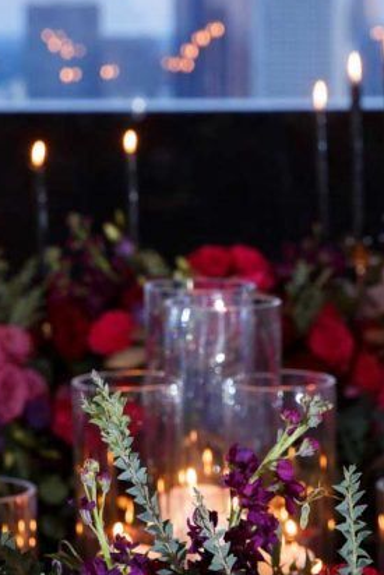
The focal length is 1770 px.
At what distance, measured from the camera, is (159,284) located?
1822mm

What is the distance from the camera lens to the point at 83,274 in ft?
7.57

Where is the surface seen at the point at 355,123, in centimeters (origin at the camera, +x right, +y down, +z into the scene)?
(23, -24, 255)

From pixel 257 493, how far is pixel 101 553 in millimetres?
129

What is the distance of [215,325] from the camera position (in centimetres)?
160

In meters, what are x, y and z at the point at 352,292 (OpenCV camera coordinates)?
(0.21, 0.01, 2.26)

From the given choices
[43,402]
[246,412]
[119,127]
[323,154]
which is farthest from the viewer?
[119,127]

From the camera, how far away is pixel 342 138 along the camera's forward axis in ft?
14.9

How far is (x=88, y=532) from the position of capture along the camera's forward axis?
1.28 m

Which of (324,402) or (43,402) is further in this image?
(43,402)

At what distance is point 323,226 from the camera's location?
2535 mm

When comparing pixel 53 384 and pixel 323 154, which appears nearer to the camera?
pixel 53 384

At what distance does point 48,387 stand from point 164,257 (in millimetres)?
2431

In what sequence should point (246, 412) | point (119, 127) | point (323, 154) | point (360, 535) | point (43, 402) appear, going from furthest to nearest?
point (119, 127)
point (323, 154)
point (43, 402)
point (246, 412)
point (360, 535)

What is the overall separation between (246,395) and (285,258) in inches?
38.7

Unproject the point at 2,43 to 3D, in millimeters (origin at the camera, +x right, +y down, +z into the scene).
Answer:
(-480, -615, 4517)

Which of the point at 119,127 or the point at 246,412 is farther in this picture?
the point at 119,127

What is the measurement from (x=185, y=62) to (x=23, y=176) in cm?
50

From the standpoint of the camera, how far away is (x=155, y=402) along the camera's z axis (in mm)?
1355

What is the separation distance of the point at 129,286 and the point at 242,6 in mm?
2441

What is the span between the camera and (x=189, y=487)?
145 cm

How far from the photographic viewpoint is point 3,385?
2.05 meters

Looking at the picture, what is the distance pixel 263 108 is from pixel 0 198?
706mm
